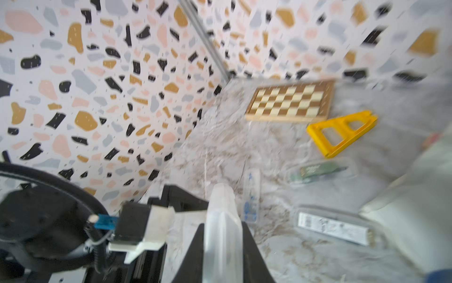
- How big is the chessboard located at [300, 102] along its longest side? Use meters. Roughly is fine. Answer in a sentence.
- The overall length of the chessboard located at [300, 102] works out to 0.24 meters.
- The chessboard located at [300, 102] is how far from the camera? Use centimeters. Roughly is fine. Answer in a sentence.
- The chessboard located at [300, 102] lies at roughly 45 centimeters from the camera.
